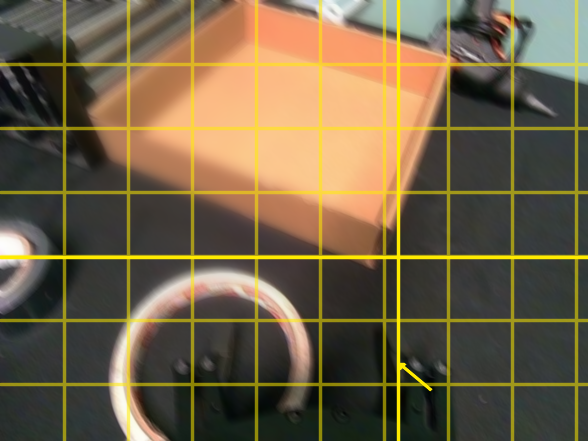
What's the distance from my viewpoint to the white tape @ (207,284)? 19.6 centimetres
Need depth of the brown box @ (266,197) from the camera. 20.7 centimetres
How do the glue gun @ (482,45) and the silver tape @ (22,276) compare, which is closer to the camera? the silver tape
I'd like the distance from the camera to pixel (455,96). 32.9 centimetres
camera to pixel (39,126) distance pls 24.5 centimetres
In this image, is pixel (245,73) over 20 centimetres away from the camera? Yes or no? yes
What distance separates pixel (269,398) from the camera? 17.0 centimetres
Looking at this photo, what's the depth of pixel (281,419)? 11.7 centimetres
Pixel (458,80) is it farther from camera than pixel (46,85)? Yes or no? yes
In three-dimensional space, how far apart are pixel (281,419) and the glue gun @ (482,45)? 33.4 centimetres
